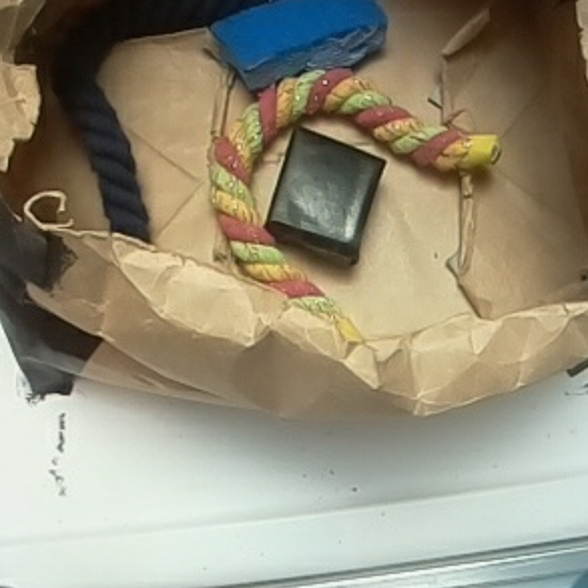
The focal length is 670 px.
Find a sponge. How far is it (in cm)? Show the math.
Position in the image: (330, 29)
Edges: (223, 58), (383, 14)
Apparent span = √((383 − 223)² + (58 − 14)²) = 166 px
Physical span ≈ 7.5 cm
Distance from the camera = focal length × physical span / apparent span = 670 × 7.5 / 166 = 30.3 cm
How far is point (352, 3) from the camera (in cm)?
29.1
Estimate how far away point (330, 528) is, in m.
0.284
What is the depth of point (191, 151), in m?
0.304
